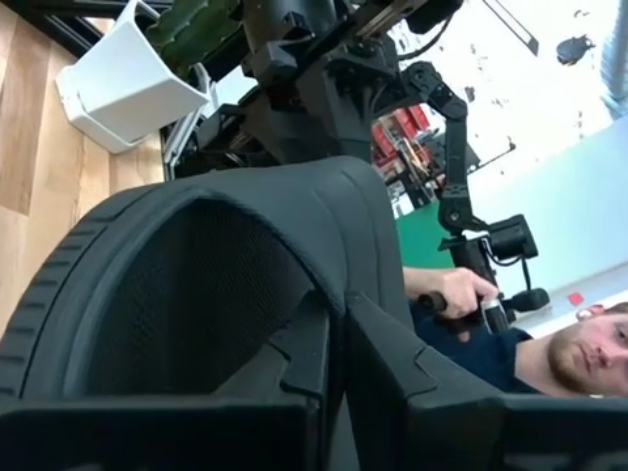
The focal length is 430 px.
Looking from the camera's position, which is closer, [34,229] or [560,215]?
[34,229]

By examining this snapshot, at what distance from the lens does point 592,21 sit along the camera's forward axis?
12.402ft

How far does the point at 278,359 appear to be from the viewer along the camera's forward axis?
0.069 metres

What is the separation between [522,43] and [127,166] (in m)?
4.408

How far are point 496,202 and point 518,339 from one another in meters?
3.443

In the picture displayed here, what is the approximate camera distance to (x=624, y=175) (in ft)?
11.835

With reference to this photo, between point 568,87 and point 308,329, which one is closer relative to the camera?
point 308,329

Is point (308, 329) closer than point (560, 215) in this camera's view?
Yes

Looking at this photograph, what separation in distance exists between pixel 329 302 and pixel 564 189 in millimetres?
4309

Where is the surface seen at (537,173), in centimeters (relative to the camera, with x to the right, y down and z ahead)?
(202.9, -56.5, 390.4)

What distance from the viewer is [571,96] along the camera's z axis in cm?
389.2

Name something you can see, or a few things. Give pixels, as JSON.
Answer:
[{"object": "black slide", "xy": [234, 314]}]

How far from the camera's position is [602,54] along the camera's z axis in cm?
371.7

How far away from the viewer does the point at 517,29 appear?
13.087ft

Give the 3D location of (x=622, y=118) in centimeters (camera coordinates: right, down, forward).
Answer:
(268.8, -102.1, 375.0)

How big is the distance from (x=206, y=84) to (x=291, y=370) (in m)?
0.569

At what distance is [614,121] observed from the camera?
148.26 inches

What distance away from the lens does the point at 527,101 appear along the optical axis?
157.93 inches
